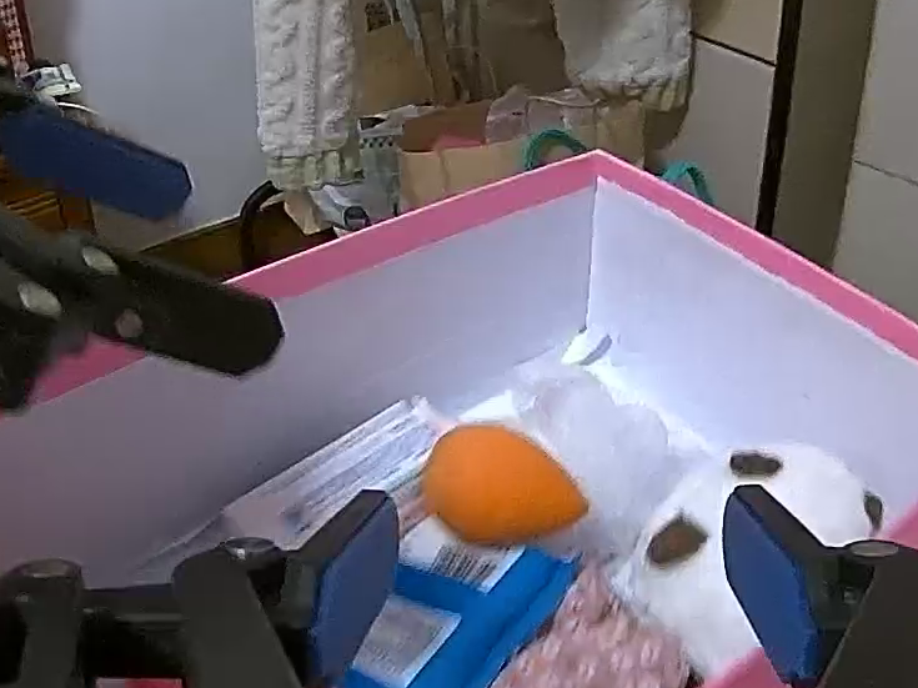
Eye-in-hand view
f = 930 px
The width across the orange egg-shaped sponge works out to 47 mm.
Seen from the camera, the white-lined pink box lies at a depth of 358 mm.
